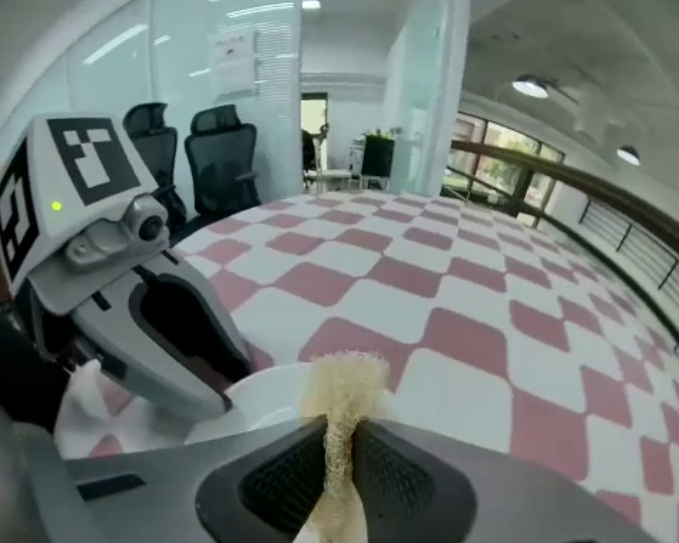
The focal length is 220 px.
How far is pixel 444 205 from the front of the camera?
21.54 inches

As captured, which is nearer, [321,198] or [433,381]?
[433,381]

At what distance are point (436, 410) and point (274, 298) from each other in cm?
18.5

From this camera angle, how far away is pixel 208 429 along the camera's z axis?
0.104 m

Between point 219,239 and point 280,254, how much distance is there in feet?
0.459

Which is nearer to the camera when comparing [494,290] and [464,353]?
[464,353]

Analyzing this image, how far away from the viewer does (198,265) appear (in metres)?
0.287

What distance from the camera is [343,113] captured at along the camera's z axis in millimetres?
3127

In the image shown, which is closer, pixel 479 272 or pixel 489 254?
pixel 479 272

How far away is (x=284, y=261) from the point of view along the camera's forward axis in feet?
0.950

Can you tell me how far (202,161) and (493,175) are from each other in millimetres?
4696

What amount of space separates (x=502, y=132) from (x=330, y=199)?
4.703 m

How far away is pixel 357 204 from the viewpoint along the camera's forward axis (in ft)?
1.653

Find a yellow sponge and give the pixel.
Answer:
(347, 381)

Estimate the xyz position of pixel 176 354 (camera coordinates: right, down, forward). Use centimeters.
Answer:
(-9.2, 4.4, 9.9)

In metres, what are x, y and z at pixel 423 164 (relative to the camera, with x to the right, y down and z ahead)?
(0.568, -0.755, 1.385)

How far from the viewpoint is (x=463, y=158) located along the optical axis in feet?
11.970

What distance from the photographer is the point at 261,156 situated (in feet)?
4.510
